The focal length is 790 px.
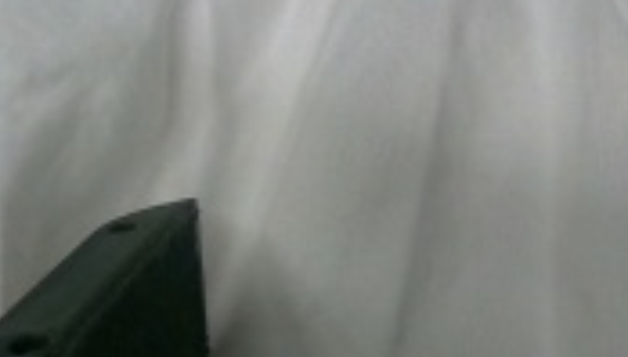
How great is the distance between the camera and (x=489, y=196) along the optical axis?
121 millimetres

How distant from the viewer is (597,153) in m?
0.123

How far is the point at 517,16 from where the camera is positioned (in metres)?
0.146

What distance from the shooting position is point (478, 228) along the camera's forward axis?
0.385ft

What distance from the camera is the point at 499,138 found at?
12.8cm

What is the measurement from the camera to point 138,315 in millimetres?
83

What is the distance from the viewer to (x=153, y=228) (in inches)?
3.58

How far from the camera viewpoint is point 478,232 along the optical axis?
0.117 meters

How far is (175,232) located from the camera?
0.303 ft
